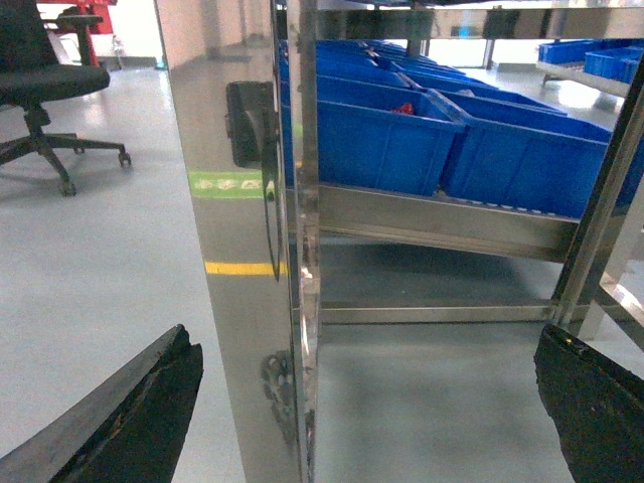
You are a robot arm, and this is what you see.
Q1. How far are the spot at pixel (538, 115) and the spot at pixel (608, 424) from each other, in metres? Just the number.
A1. 1.228

Q2. Looking at this photo, what's the depth of the spot at pixel (480, 208), in metres? Just the number.
A2. 0.835

Q3. Need to know the nearer one: the spot at pixel (538, 115) or the spot at pixel (617, 263).
A3. spot at pixel (617, 263)

Q4. Give the depth of the spot at pixel (398, 180) relative to the camera. Use metres. Just the number.
A4. 0.851

Q5. how far the spot at pixel (617, 263) from the spot at pixel (527, 224)
Use metres. Just the number.
A5. 0.176

Q6. Depth ordering question: the spot at pixel (414, 439) in front of the spot at pixel (608, 424) relative to the camera?
A6. no

Q7. Tell me if the spot at pixel (527, 224) is beyond 2 metres from the camera.
A7. no

